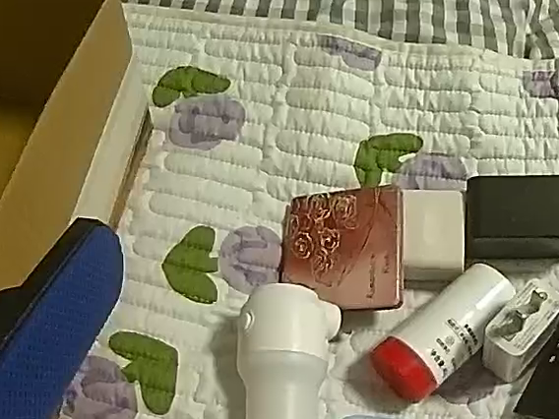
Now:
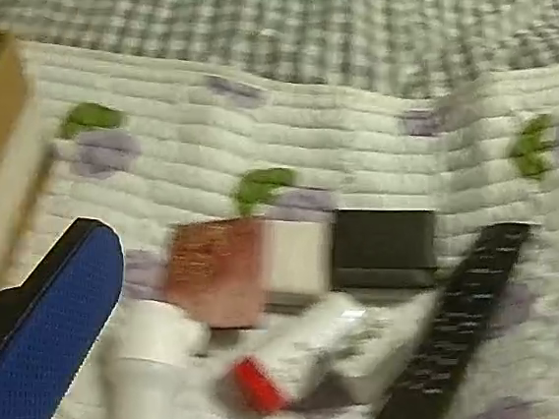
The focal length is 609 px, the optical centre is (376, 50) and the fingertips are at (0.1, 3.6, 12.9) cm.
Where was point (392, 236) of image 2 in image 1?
[535, 202]
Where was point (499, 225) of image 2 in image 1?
out of view
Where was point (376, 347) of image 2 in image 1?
[535, 321]
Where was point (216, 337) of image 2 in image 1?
[348, 320]
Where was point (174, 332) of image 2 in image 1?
[310, 317]
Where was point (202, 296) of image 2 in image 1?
[329, 275]
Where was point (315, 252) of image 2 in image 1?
[452, 222]
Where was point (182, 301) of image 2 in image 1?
[309, 281]
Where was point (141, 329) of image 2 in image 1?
[272, 315]
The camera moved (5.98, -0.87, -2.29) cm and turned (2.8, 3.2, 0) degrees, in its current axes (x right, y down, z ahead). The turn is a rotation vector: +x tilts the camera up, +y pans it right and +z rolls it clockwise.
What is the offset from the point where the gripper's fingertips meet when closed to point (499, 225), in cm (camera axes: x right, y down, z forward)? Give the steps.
Same point in image 1: out of view, so can't triangulate
Estimated depth: about 35.5 cm
Right of the camera: about 7.5 cm
Down from the camera: about 10.7 cm
Offset = (right, down, depth) - fingertips = (7.5, 10.7, 35.5) - (0.1, 3.6, 12.9) = (7.4, 7.1, 22.6) cm
Would the fingertips close on that exact spot? no
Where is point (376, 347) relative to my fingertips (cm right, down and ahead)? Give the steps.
Same point in image 1: (535, 321)
Lens distortion: too large to triangulate
Estimated depth: about 27.6 cm
Right of the camera: about 0.0 cm
Down from the camera: about 14.7 cm
Offset = (right, down, depth) - fingertips = (0.0, 14.7, 27.6) - (0.1, 3.6, 12.9) = (-0.1, 11.1, 14.7) cm
Would the fingertips close on that exact spot? no
